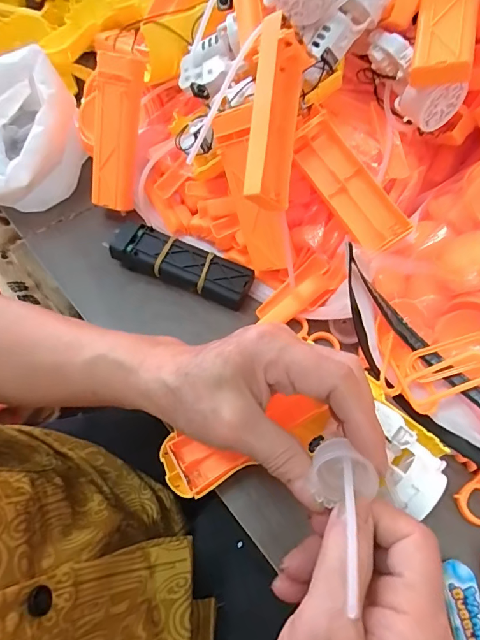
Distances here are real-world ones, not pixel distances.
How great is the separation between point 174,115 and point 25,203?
139 mm

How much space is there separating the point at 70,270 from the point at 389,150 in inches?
10.09

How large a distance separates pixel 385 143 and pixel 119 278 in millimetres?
219

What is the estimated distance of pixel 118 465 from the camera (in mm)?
349

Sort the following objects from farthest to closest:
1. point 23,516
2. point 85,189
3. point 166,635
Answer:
point 85,189, point 166,635, point 23,516

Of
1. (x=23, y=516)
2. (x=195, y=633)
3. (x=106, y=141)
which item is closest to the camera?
(x=23, y=516)

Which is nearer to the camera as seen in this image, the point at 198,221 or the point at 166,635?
the point at 166,635

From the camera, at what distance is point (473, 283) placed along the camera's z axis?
0.256 m

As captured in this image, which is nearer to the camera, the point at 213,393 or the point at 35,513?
the point at 213,393

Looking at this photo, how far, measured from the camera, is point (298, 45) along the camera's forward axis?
0.259 m

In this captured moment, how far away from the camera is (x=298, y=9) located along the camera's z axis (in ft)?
0.850

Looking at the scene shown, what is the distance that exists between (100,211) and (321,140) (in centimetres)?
19.2

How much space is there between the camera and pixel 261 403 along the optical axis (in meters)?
0.199

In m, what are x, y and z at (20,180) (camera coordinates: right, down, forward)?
(-0.165, -0.105, 0.319)

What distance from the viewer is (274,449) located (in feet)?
0.635

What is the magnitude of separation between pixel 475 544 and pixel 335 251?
20.2 centimetres

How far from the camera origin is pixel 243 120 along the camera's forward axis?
259 mm

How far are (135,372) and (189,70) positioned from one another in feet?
0.740

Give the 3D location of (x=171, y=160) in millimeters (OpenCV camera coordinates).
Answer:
(-55, -128, 340)

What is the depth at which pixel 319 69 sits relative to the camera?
27.2 cm

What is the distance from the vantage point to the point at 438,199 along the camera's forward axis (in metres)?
0.296

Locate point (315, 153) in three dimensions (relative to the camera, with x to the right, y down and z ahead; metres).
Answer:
(0.052, -0.116, 0.293)
